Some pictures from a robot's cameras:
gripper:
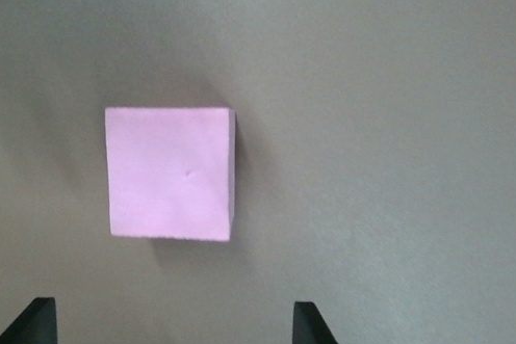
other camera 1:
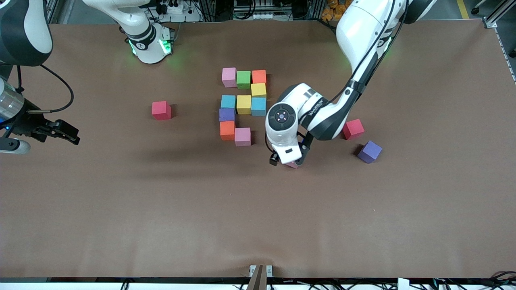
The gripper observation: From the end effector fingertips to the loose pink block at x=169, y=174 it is 7 centimetres.
